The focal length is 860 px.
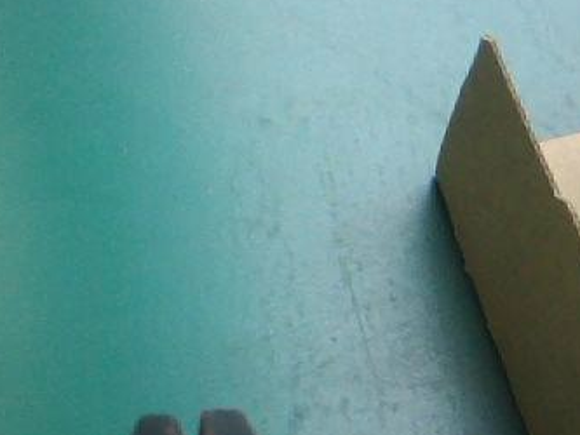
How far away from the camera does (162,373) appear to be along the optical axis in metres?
0.343

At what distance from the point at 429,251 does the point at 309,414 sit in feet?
0.276

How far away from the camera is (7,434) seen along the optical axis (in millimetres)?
334

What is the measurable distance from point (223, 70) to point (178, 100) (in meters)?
0.026

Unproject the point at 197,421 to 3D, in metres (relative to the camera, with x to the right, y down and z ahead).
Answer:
(-0.036, 0.081, 0.335)

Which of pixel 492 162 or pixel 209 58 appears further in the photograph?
pixel 209 58

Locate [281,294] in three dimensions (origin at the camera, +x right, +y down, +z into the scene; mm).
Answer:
(-4, 32, 356)

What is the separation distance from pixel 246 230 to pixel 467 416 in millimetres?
115

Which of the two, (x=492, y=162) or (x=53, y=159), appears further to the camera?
(x=53, y=159)

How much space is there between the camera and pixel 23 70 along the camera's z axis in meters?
0.406

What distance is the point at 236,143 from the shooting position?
15.21 inches

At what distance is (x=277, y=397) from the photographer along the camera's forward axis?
1.111 ft

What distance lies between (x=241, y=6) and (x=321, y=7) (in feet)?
0.124

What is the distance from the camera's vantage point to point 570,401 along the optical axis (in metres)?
0.282

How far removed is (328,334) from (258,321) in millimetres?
28

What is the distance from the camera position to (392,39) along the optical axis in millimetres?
406

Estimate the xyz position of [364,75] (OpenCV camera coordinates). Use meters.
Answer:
(0.033, -0.064, 0.399)

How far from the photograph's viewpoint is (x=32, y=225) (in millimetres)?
372

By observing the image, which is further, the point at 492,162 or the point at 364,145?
the point at 364,145

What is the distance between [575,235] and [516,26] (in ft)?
0.595

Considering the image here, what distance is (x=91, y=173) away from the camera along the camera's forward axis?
1.253 feet
